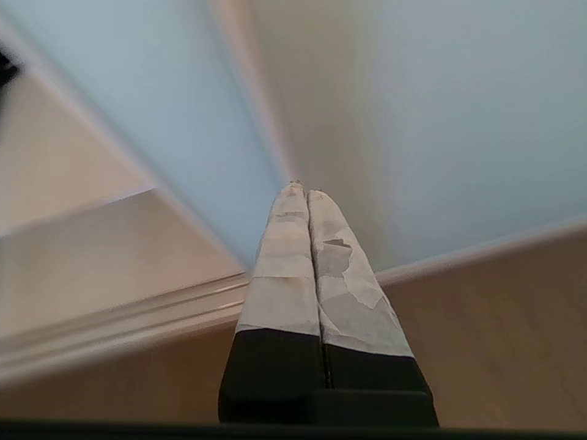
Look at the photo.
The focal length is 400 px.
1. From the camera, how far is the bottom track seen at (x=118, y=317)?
Approx. 98.2 centimeters.
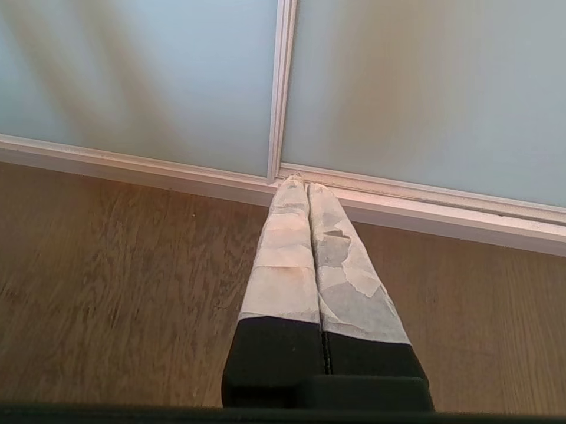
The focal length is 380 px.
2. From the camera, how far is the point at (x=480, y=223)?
Approx. 75.4 centimeters.
